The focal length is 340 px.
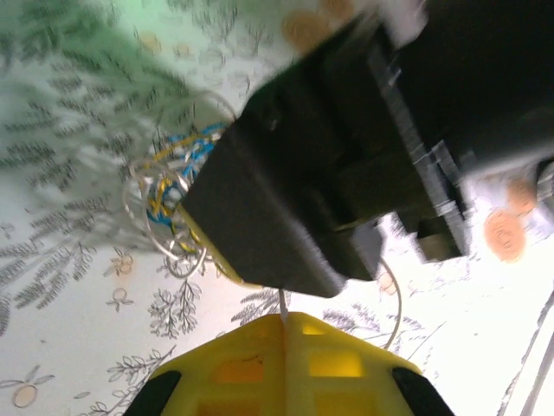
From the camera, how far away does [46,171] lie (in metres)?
0.165

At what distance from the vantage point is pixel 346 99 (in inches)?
2.72

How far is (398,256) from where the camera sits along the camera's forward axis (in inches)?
8.30

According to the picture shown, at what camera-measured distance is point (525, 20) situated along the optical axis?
0.068 meters

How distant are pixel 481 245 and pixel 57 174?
263 mm

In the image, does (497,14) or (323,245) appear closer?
(497,14)

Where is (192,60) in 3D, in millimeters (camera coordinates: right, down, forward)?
(-53, -90, 204)

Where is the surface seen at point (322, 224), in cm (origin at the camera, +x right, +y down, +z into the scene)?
(1.2, 0.4, 9.2)

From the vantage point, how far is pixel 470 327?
213mm

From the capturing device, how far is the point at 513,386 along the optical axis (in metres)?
0.210

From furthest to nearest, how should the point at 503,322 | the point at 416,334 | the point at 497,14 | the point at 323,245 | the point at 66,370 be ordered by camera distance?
the point at 503,322 → the point at 416,334 → the point at 66,370 → the point at 323,245 → the point at 497,14

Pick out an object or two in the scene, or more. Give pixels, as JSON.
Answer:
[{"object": "thin white cable", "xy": [283, 303]}]

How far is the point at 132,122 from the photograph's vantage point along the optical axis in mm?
184

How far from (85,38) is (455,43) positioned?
0.196 metres

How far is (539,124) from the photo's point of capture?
7.4cm

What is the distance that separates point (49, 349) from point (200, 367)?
122 millimetres

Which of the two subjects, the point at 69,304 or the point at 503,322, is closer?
the point at 69,304
